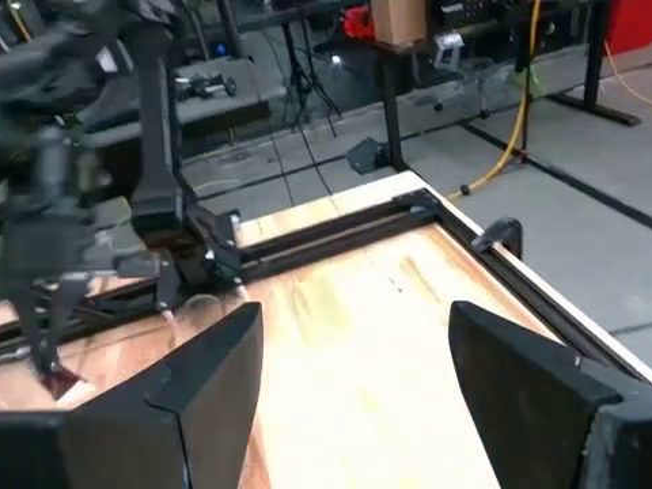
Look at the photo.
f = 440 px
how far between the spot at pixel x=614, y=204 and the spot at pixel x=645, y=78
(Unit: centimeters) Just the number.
172.9
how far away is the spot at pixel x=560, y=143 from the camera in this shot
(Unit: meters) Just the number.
2.609
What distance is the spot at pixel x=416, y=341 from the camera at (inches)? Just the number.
19.4
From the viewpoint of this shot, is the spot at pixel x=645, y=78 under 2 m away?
No.
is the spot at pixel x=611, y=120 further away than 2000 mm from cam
Yes.
